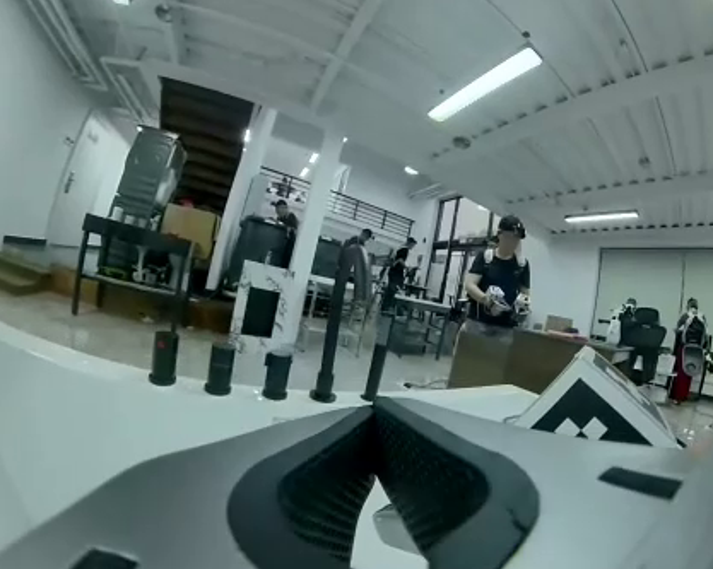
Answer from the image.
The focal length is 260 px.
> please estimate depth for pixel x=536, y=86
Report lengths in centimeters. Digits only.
168
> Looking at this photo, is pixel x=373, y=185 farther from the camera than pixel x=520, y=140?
Yes
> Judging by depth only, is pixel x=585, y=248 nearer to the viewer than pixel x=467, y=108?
No
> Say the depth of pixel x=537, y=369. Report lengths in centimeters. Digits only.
91
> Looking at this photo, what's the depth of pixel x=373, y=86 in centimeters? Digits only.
239
